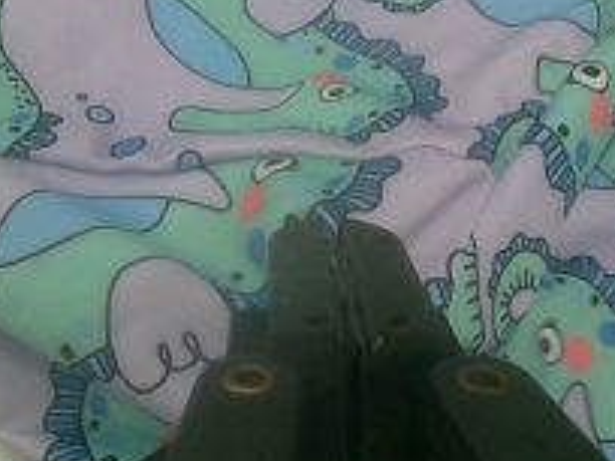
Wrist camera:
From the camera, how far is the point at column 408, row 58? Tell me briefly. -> The point at column 408, row 58 sits about 17.6 centimeters away.
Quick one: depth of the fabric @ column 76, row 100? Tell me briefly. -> The camera is 15.7 centimeters from the fabric @ column 76, row 100.
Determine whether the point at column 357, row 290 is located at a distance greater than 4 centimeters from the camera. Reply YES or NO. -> YES.
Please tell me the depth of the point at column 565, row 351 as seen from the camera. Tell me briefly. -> 14.8 centimeters from the camera.
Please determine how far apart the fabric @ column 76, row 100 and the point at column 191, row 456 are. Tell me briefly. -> 11.9 centimeters or so.
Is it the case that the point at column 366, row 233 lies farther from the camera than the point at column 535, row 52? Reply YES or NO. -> NO.
